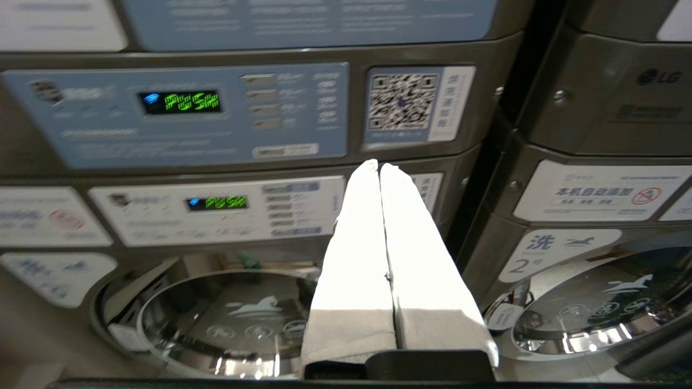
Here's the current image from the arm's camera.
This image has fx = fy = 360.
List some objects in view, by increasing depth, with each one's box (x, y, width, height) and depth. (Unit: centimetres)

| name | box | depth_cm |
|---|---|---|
| gray washing machine | [517, 0, 175, 156] | 35.0 |
| gray washing machine | [0, 0, 533, 380] | 38.3 |
| gray washing machine | [457, 117, 235, 254] | 57.7 |

